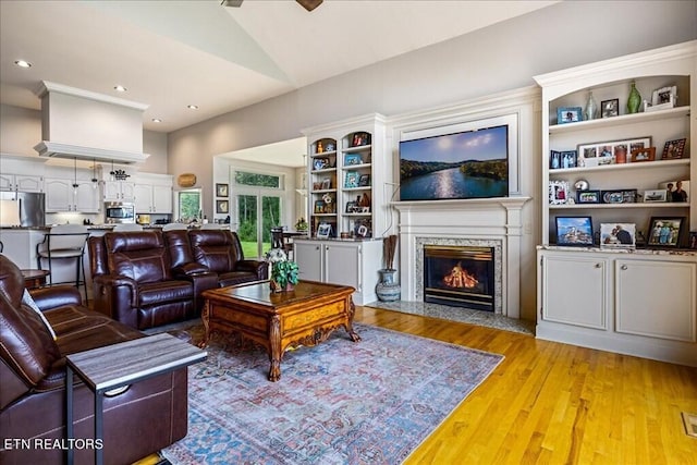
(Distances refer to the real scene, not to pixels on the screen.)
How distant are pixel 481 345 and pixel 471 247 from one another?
1.58 m

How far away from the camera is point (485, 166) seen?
4.31 metres

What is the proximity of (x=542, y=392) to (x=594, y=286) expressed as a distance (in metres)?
1.33

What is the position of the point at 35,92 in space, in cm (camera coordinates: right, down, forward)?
(-551, -247, 643)

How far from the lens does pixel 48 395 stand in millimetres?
1478

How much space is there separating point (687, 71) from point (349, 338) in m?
3.70

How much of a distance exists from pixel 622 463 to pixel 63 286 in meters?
3.85

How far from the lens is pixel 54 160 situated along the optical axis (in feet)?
24.4

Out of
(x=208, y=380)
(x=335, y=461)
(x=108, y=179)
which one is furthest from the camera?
(x=108, y=179)

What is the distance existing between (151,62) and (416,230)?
4623 millimetres

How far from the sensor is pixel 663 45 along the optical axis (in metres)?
3.42

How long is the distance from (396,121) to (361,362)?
3418 mm

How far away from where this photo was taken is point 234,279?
4.37 meters

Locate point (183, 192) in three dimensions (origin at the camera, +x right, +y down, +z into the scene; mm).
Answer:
(-4107, -1003, 9102)

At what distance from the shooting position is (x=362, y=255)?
4934 mm

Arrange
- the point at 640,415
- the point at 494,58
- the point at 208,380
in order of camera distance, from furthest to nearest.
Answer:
the point at 494,58 > the point at 208,380 > the point at 640,415

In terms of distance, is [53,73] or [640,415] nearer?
[640,415]

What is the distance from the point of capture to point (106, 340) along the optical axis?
206 cm

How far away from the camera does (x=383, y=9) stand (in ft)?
15.2

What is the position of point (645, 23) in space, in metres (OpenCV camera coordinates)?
(2.85, -2.01, 3.51)

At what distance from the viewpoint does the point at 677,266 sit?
9.48 ft

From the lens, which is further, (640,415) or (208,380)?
(208,380)

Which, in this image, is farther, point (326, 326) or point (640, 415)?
point (326, 326)
